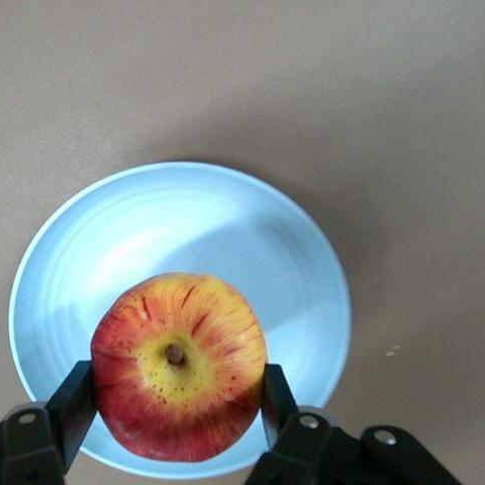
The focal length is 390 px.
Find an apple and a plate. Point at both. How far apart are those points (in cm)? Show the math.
Apple: pixel (178, 351), depth ~ 14.2 cm
Plate: pixel (152, 219), depth ~ 23.5 cm
Gap in the image plane ~ 5.8 cm
Depth gap = 23.5 - 14.2 = 9.3 cm
Total distance = sqrt(gap in the image plane**2 + depth gap**2) = sqrt(5.8**2 + 9.3**2) = 11.0 cm
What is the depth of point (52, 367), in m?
0.244
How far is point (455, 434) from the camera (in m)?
0.280
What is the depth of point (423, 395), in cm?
27.2
